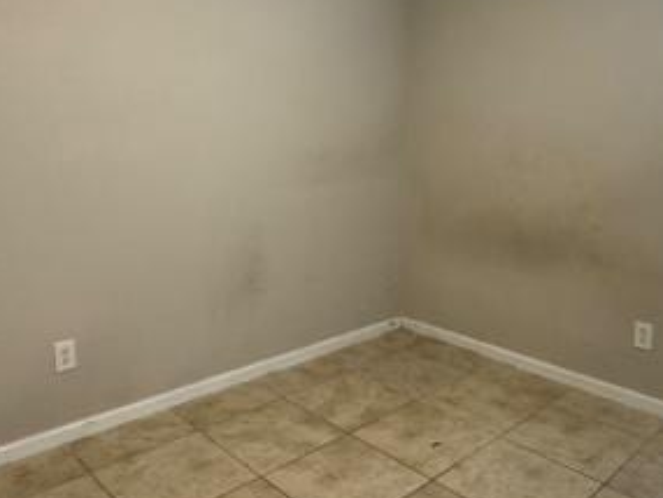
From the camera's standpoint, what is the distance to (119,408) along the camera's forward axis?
2537 mm

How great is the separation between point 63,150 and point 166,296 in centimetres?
76

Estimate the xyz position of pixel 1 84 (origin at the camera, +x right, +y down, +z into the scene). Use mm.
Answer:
(-1152, -591, 2005)

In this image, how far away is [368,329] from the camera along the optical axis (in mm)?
3503

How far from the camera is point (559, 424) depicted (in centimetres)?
250

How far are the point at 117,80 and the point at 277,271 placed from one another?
121 cm

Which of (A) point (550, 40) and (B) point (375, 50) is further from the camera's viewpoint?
(B) point (375, 50)

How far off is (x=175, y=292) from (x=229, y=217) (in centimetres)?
42

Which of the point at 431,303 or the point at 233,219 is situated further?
the point at 431,303

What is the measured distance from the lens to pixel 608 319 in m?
2.66

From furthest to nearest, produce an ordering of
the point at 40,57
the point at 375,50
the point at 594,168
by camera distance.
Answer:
the point at 375,50
the point at 594,168
the point at 40,57

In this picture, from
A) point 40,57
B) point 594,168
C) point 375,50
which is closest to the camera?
point 40,57

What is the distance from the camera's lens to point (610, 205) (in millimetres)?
2559

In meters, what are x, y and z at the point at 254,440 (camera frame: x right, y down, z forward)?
(-0.30, 0.76, 2.41)

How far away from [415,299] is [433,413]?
1037 mm

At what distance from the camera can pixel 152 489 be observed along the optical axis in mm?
2120

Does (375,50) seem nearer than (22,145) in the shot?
No

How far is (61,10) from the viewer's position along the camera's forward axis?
207 centimetres

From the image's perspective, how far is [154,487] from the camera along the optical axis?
2133 mm

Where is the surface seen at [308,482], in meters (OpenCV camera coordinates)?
(-0.07, 0.83, 2.14)

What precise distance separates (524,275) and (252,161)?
5.02 feet

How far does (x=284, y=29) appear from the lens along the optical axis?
8.92ft

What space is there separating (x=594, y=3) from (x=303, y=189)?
1.66m
